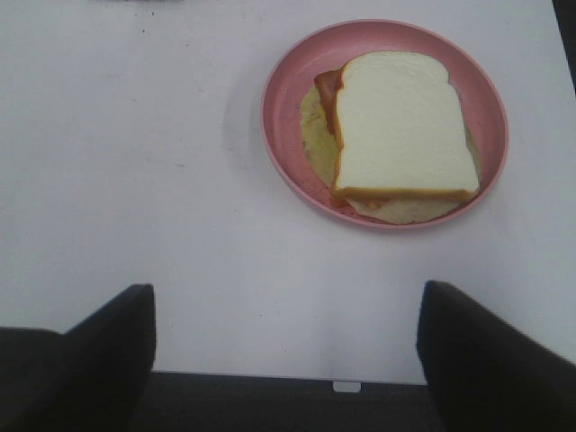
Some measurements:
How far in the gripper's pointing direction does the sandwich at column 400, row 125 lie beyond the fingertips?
25.0 centimeters
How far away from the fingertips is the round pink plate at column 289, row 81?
32.6 centimeters
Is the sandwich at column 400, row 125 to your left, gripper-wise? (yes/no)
No
